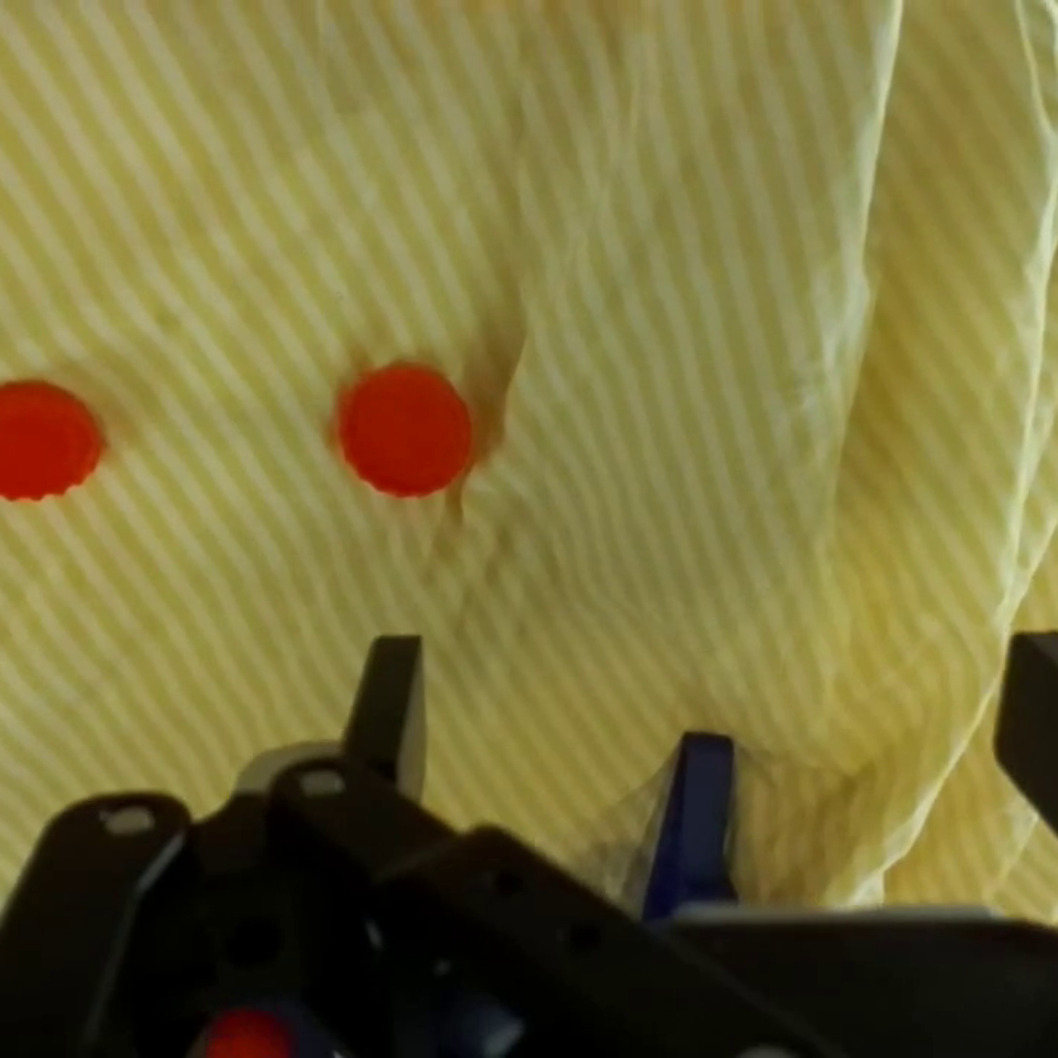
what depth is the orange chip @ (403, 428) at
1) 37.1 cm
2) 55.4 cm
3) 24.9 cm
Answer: 3)
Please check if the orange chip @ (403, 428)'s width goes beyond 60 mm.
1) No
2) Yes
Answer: 1)
